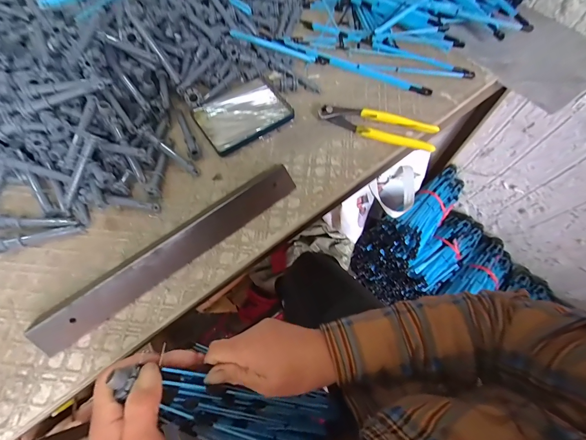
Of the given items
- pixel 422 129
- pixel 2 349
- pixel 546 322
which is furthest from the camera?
pixel 422 129

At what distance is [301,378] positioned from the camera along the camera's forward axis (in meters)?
0.25

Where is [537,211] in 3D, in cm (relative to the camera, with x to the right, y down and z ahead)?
(60.4, -2.1, 68.4)

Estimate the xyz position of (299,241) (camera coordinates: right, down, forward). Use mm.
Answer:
(24, 74, 975)

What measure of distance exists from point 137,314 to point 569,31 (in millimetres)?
804

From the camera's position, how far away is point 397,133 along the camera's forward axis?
40.2cm

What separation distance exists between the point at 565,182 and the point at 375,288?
0.58 metres

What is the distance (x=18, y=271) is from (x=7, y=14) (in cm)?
45.2

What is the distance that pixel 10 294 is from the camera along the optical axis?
0.31 meters

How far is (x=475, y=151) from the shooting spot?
738 millimetres

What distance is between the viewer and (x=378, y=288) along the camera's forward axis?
97.0 centimetres

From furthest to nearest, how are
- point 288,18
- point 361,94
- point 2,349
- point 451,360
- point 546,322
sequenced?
point 288,18 > point 361,94 > point 2,349 > point 451,360 > point 546,322

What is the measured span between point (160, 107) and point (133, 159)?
0.09 metres

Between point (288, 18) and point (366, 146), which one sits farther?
point (288, 18)

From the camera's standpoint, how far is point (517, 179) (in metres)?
0.68

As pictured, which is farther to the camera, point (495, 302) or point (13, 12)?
point (13, 12)

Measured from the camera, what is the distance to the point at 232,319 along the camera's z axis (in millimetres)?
995

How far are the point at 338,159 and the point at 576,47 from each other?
0.49 m

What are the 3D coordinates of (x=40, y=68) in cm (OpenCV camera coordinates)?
(-33.2, -19.9, 36.4)

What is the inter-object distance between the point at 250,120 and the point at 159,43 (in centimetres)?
17.1

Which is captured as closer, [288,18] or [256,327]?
[256,327]

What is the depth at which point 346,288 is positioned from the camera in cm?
48.6

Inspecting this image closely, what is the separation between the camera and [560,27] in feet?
1.62
